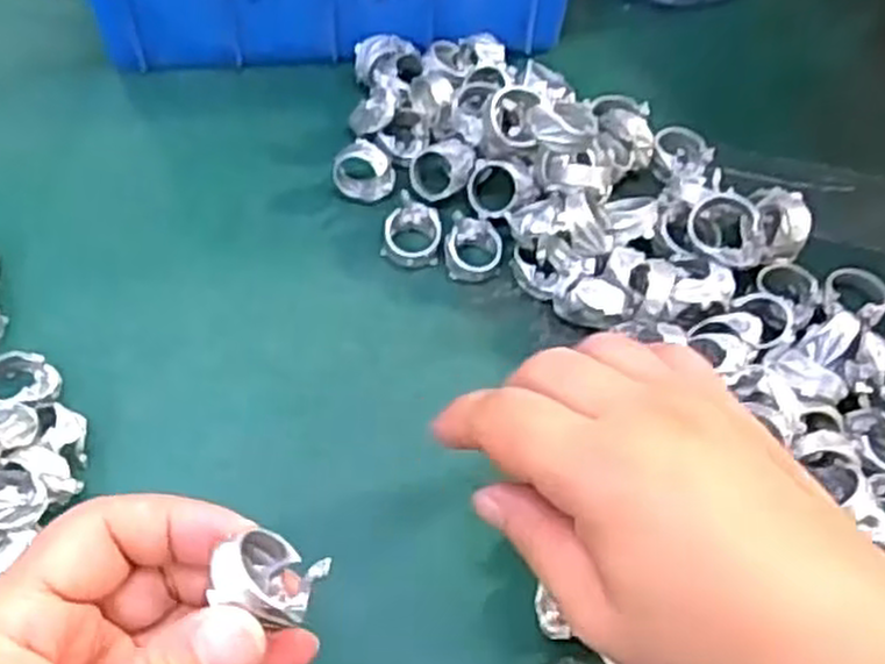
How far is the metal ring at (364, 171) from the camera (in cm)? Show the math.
Endpoints: (331, 172), (396, 172)
True size ≈ 2.8 cm
Size in the image = 396 − 331 = 65 px
Focal length ≈ 890 px
Distance from the camera = focal length × true size ÷ size in the image = 890 × 2.8 ÷ 65 = 38.3 cm
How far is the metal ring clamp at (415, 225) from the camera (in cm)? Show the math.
Endpoints: (406, 191), (406, 267)
True size ≈ 3.2 cm
Size in the image = 267 − 191 = 76 px
Distance from the camera = focal length × true size ÷ size in the image = 890 × 3.2 ÷ 76 = 37.5 cm
